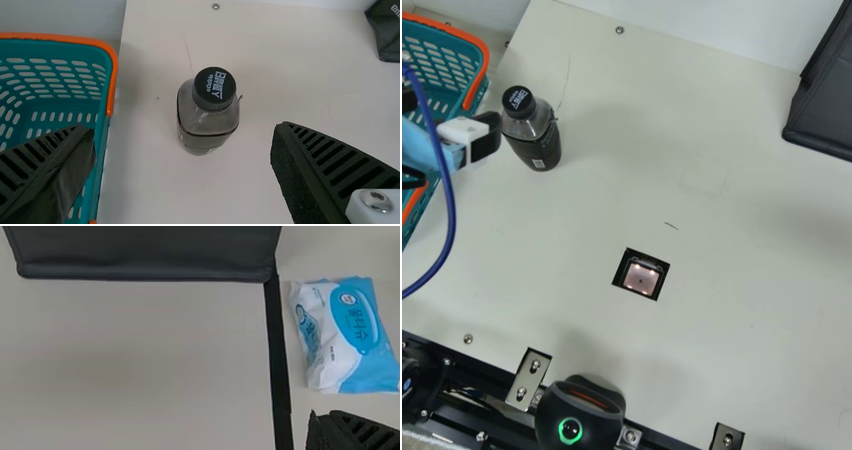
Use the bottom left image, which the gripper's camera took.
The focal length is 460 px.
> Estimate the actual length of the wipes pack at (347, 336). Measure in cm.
12.0
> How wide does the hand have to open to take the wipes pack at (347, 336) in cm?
8.3
